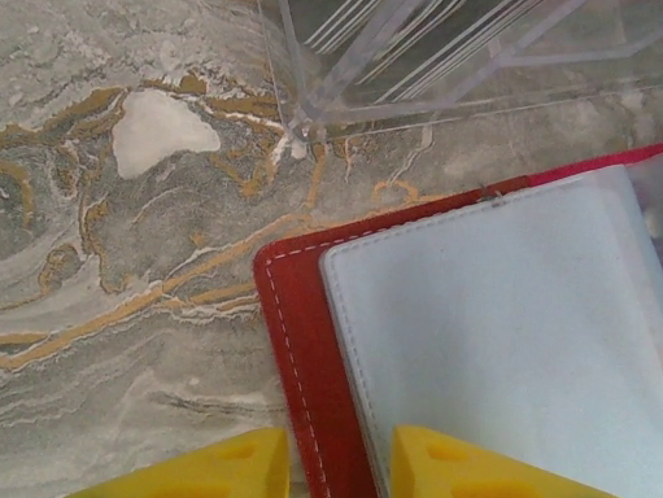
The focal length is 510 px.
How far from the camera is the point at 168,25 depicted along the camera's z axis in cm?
11.0

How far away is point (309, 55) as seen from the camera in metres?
0.110

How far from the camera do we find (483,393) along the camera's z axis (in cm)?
9.2

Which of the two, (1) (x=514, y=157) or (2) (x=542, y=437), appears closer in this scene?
(2) (x=542, y=437)

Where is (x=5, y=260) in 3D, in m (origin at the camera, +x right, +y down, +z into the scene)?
(-0.065, 0.002, 0.100)

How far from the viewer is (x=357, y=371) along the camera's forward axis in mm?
96

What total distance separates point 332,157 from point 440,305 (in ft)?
0.126

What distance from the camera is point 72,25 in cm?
10.8

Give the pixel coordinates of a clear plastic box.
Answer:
(456,30)

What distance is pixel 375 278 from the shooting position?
9.8 centimetres

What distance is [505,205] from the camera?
0.099 m

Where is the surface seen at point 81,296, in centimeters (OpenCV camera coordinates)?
(-5.0, 0.9, 10.1)

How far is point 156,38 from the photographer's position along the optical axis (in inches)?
4.30

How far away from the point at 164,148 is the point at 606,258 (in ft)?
0.299

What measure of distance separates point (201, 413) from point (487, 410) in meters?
0.055

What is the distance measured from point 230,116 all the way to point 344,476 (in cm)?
7.6
